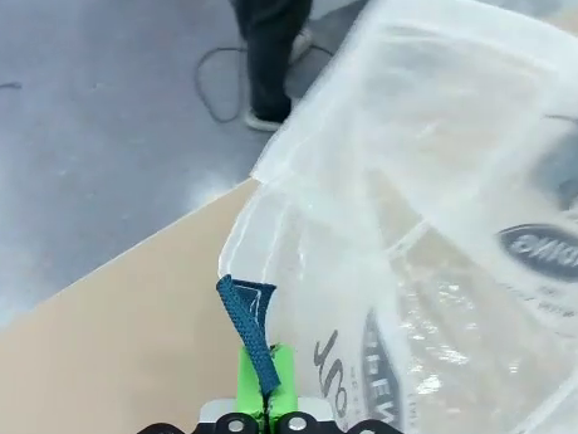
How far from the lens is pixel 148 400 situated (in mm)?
398

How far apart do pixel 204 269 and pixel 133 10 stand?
1.771m

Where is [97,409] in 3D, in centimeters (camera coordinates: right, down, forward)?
(-18.9, 18.9, 39.5)

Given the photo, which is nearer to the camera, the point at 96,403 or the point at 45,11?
the point at 96,403

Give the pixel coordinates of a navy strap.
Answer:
(249,323)

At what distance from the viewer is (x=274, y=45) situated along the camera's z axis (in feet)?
3.678

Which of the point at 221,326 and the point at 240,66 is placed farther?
the point at 240,66

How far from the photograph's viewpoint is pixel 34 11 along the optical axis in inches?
72.69

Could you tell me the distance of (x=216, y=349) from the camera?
16.28 inches

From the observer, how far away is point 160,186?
4.890 ft

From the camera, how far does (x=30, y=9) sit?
73.15 inches

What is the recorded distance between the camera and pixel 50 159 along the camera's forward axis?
5.075ft

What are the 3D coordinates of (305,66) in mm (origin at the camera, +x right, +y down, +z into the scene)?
(66, -562, 1638)

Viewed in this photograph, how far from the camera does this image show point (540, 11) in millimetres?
1347

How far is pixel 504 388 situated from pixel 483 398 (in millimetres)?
19

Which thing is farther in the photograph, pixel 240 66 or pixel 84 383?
pixel 240 66

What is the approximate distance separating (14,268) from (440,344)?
5.049ft

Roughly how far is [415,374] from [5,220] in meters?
1.630
